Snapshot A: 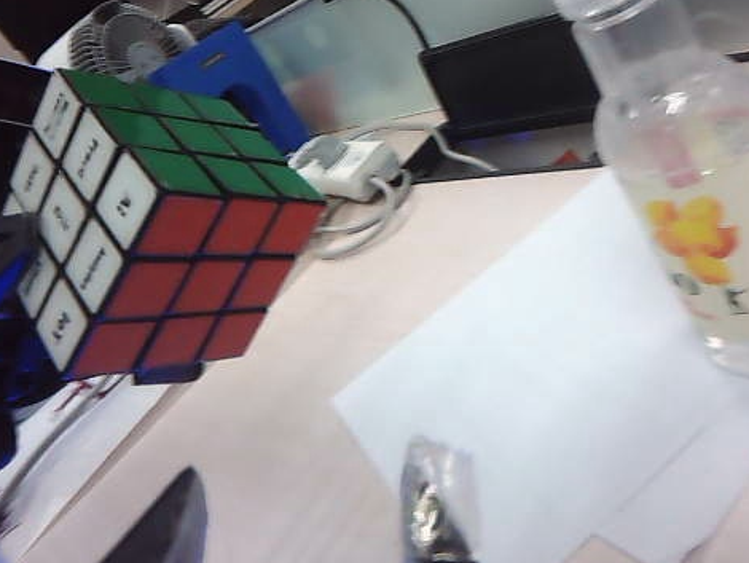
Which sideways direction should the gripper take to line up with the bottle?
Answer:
Right
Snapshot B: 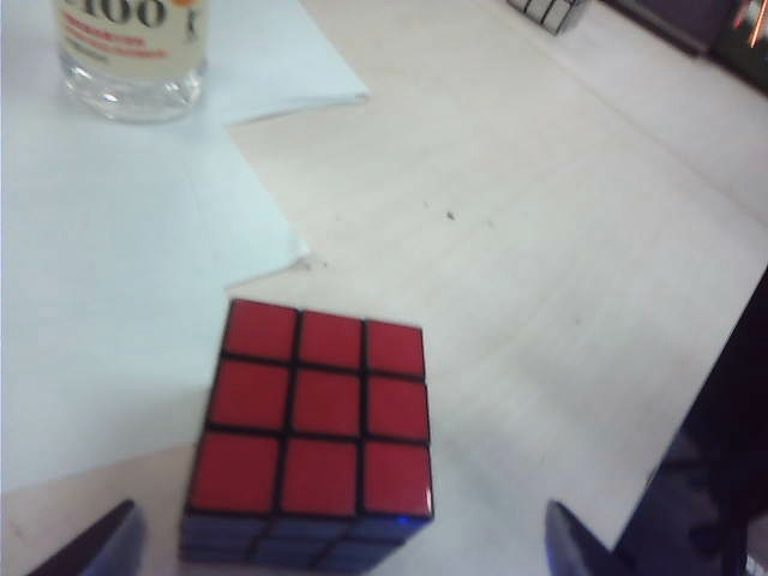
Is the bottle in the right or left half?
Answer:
Left
